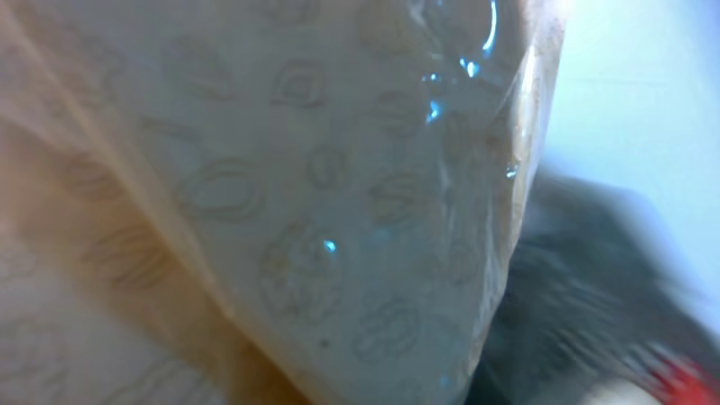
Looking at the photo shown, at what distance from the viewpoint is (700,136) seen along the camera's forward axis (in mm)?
330

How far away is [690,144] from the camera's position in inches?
13.28
